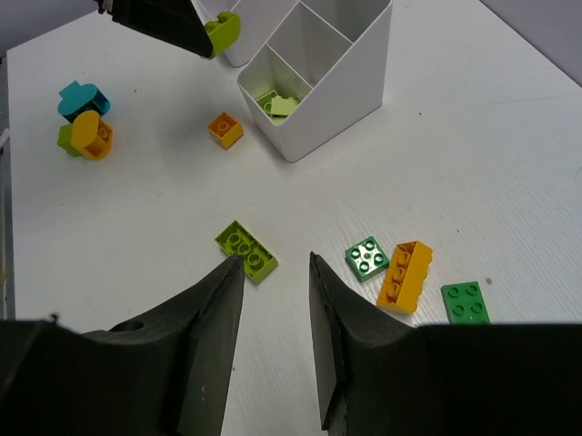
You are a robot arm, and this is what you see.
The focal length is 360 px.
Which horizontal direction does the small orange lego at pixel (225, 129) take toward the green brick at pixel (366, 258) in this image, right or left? right
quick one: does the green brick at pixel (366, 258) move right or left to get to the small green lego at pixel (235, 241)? left
